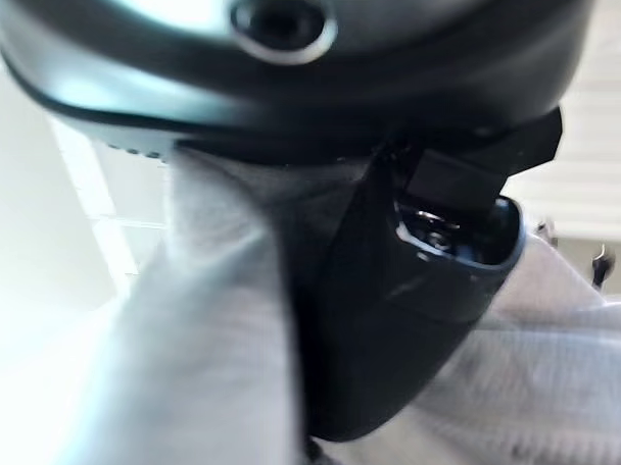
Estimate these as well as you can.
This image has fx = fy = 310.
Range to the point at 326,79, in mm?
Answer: Maybe 56 mm.
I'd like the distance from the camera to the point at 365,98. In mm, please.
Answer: The camera is 58 mm from the point at 365,98.
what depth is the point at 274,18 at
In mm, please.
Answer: That's 51 mm.
